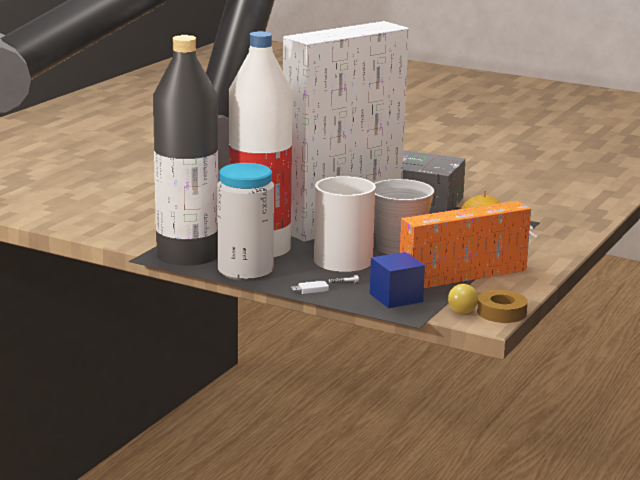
which nearer point <543, 377> or the cup at pixel <396, 208>: cup at pixel <396, 208>
sensor-to-ball at pixel <463, 299> distance (m): 1.78
the mug at pixel <344, 223> depth (from camera) (m): 1.91
sensor-to-point <202, 56> distance (m): 3.11
more distant: the bottle at pixel <264, 127> or point <460, 466>: point <460, 466>
nearer item, point <396, 457> vs point <110, 232>: point <110, 232>
point <413, 219> observed depth (m): 1.86
